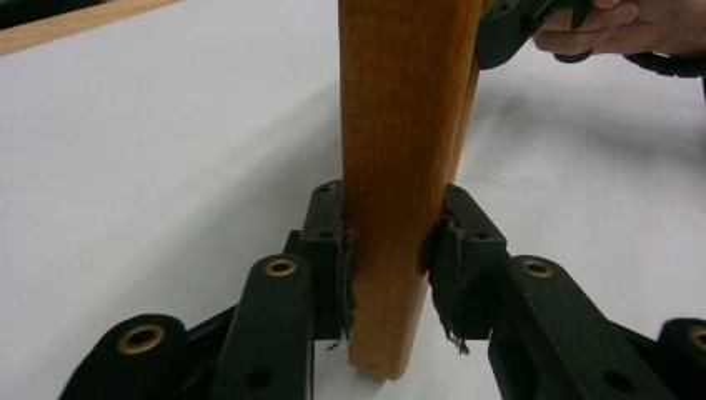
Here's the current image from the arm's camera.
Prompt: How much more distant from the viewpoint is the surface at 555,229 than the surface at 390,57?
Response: approx. 154 mm

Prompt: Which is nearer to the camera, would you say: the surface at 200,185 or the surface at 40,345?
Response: the surface at 40,345

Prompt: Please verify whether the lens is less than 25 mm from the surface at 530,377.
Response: no

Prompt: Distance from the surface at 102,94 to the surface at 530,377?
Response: approx. 302 mm

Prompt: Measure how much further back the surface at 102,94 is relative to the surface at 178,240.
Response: approx. 73 mm

